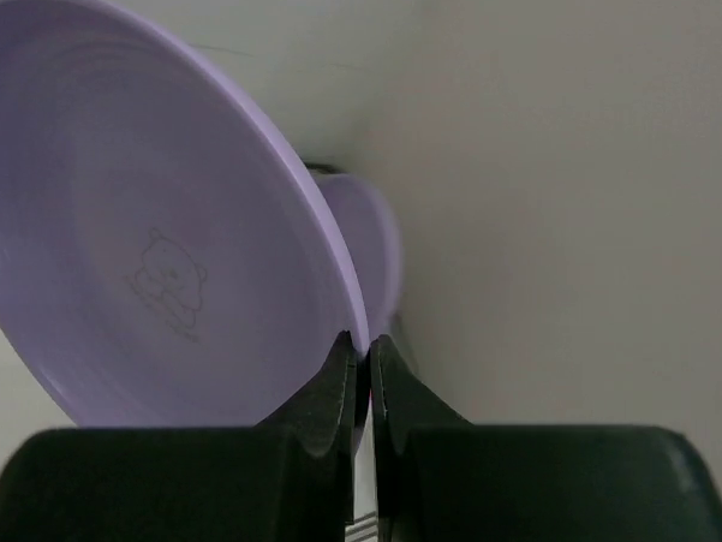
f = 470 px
- the camera and the spot at (168, 371) more than 0.1 m apart?
= Yep
- What's the distance to the spot at (236, 277) from the camera position (m)?
= 0.166
- Which is further off, the spot at (207, 287) or the spot at (662, 269)?
= spot at (662, 269)
- What distance separates the spot at (148, 182) from the camera (m)?
= 0.164
- How far into the scene is the spot at (705, 180), counting from the camera (m)?
= 0.353
- What depth does the camera see the spot at (222, 6) at (m)?
= 0.495
